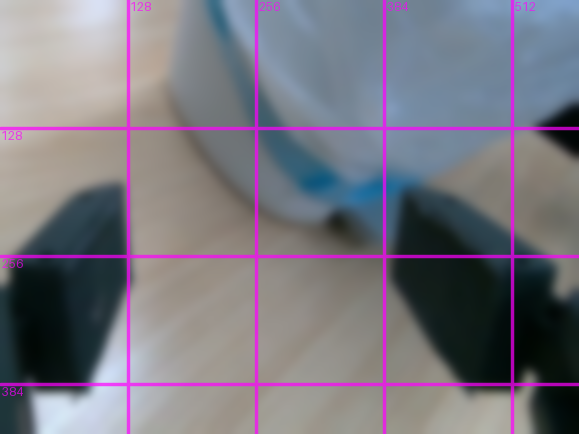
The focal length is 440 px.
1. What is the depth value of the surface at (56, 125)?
9.8 inches.
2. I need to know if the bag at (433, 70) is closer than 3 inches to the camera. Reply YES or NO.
NO.
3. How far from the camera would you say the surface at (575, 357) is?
2.7 inches.
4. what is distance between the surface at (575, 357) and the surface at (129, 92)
11.5 inches.
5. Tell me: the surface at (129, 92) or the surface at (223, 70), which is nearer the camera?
The surface at (223, 70).
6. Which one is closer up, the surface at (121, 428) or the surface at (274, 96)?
The surface at (121, 428).
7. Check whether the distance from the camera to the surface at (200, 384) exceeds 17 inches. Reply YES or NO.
NO.
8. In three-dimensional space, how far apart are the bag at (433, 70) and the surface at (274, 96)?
2.5 inches.
